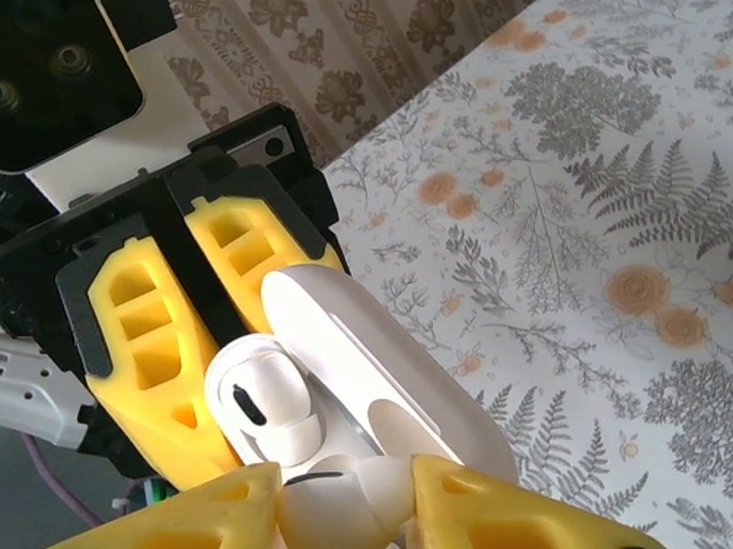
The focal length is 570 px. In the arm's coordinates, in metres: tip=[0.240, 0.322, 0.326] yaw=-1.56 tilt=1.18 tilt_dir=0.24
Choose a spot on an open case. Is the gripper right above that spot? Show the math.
Open case: at (376, 361)
Spot straight below the gripper: (345, 488)
Error right in the image ≈ 0.012 m
Error up in the image ≈ 0.015 m
Image right, in the arm's axes = (cos(yaw), sin(yaw)) = (cos(-1.56), sin(-1.56)) = (0.011, -1.000)
Image up, in the arm's axes = (-sin(yaw), cos(yaw)) = (1.000, 0.011)
Move = error right × image right + error up × image up = 0.012 × (0.011, -1.000) + 0.015 × (1.000, 0.011) = (0.015, -0.012) m
Goal = tip + move = (0.240, 0.322) + (0.015, -0.012) = (0.255, 0.310) m
Length of the move = √(0.015² + (-0.012)²) = 0.019 m
Lined up (within 0.02 m)? 0.019 < 0.02, so yes
